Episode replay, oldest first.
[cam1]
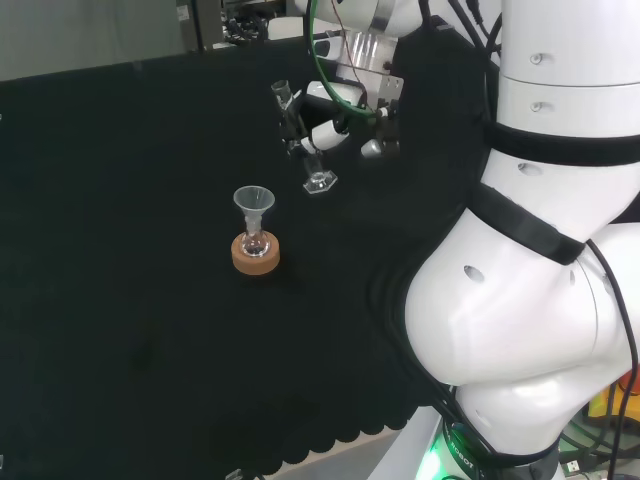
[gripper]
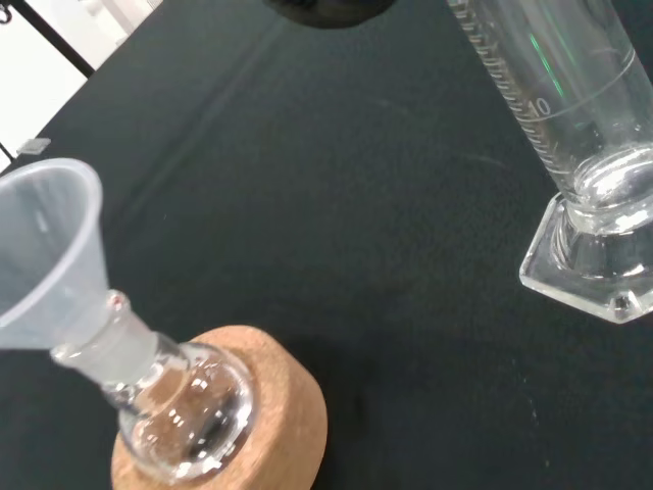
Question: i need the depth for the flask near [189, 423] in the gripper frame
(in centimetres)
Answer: 21.4

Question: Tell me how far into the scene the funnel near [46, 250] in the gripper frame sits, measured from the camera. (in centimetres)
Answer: 19.3

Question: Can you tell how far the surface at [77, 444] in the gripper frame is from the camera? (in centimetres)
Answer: 30.4

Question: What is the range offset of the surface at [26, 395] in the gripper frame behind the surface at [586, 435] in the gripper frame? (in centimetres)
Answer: 15.5

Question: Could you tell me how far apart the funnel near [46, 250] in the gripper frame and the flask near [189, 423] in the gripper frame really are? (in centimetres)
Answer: 7.4

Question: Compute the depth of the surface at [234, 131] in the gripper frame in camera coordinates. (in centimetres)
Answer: 43.1

